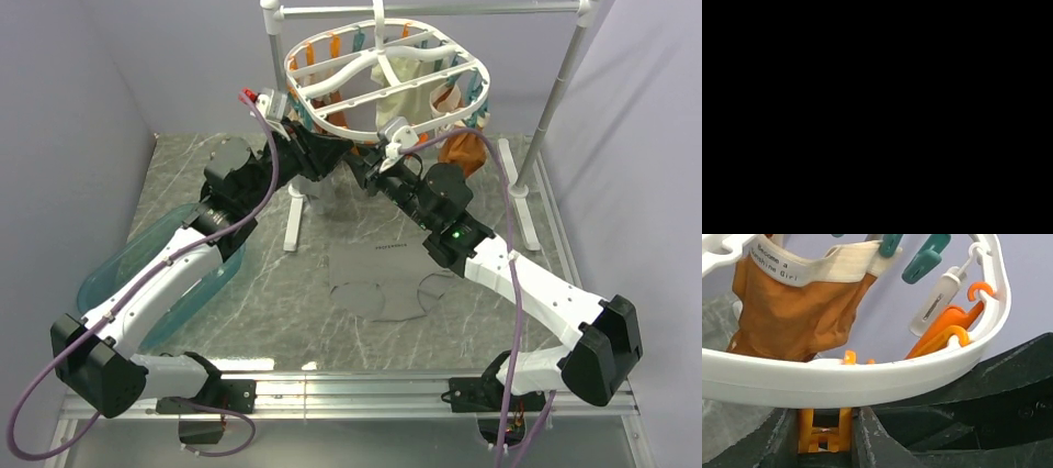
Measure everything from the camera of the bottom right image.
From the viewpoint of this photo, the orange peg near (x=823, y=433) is 16 centimeters away.
